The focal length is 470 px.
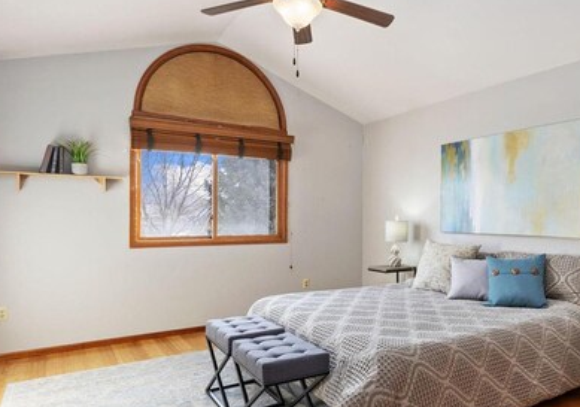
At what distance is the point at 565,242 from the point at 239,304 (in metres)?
3.20

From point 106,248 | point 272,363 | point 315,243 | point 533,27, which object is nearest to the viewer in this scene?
point 272,363

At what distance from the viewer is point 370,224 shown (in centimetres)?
552

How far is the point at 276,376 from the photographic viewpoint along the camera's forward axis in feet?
7.21

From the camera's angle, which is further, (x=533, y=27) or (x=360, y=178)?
(x=360, y=178)

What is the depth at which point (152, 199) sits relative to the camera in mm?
4731

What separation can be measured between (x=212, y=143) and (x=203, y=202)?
592 mm

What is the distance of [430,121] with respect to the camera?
4.66 meters

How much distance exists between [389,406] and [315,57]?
3.54m

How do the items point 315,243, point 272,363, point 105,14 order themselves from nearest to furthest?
point 272,363
point 105,14
point 315,243

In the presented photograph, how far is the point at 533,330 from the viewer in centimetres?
253

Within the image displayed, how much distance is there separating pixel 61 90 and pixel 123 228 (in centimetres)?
126

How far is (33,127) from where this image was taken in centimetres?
424

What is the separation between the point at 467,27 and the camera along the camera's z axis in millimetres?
3390

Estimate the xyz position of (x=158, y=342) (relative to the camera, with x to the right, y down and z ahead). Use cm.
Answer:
(-118, 129, 445)

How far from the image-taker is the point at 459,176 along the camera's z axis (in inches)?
166

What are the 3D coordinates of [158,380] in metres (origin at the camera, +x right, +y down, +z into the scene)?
(-0.91, 1.26, 3.40)

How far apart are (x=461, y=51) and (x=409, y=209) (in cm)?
180

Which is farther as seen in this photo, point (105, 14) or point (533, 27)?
point (105, 14)

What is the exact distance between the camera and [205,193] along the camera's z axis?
16.2ft

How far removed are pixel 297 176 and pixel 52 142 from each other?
7.49 feet

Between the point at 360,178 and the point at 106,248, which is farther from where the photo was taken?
the point at 360,178

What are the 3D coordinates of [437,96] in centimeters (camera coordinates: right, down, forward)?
(146, -105, 448)
